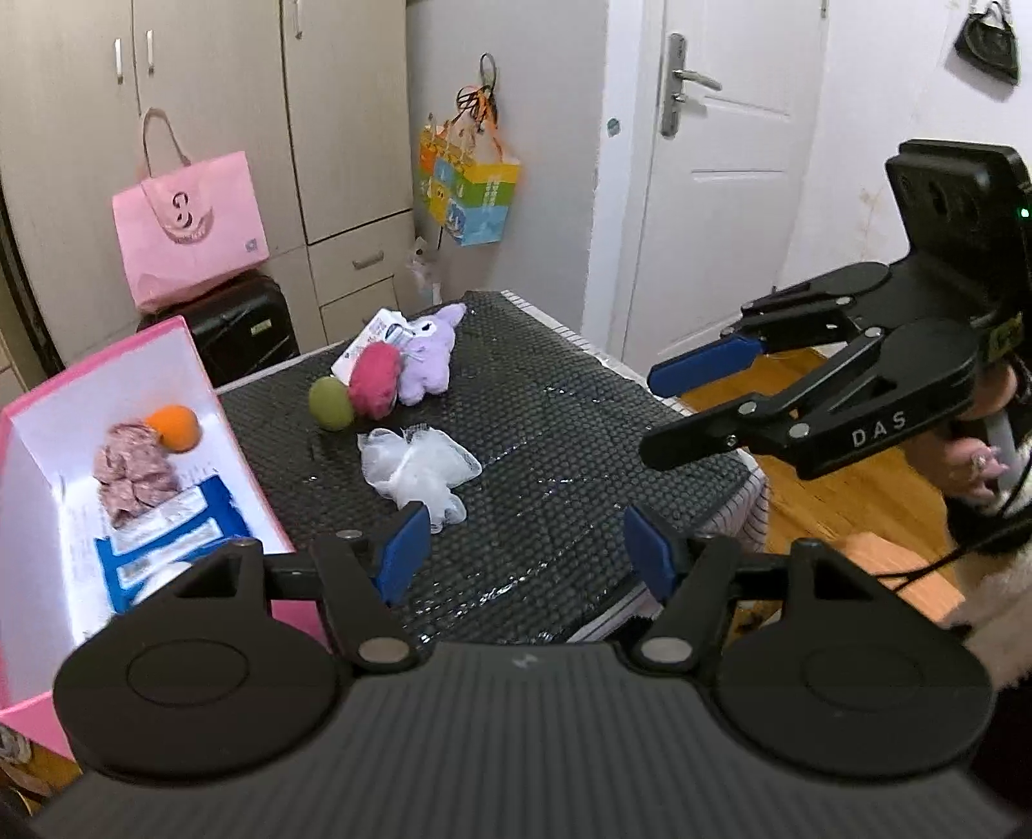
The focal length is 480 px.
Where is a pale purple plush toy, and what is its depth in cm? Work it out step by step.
Location: (429, 362)
Edges: (404, 347), (449, 358)
Size in pixels = √((449 − 404)² + (358 − 347)²) = 46 px
Real size ≈ 4.3 cm
Distance = focal length × real size / size in pixels = 480 × 4.3 / 46 = 44.9 cm
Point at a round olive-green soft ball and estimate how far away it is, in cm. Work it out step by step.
Location: (331, 404)
Edges: (321, 376), (338, 431)
Size in pixels = √((338 − 321)² + (431 − 376)²) = 58 px
Real size ≈ 4.8 cm
Distance = focal length × real size / size in pixels = 480 × 4.8 / 58 = 39.7 cm
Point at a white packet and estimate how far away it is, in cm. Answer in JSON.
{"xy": [378, 330], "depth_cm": 43.1}
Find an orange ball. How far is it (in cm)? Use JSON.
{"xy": [173, 428], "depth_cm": 34.0}
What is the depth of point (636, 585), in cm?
29.1
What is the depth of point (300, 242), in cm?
110.6
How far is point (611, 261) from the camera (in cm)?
96.9
